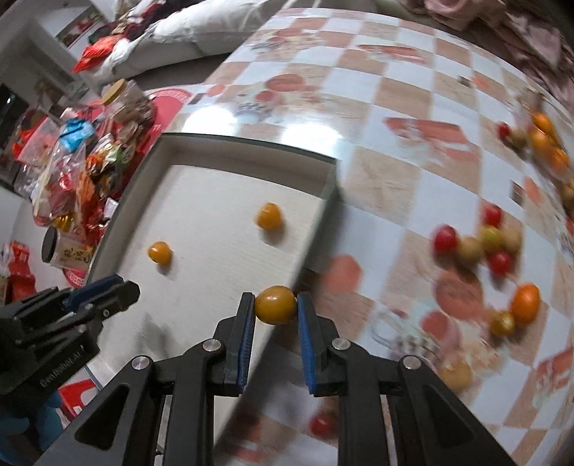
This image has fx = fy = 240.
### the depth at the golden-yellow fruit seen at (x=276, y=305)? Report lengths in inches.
4.4in

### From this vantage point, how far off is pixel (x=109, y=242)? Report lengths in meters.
0.213m

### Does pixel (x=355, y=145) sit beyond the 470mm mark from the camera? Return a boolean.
false

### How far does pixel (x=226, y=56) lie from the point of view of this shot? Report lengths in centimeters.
125.1cm

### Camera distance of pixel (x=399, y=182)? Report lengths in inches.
7.5in

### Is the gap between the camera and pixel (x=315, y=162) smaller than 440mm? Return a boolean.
true

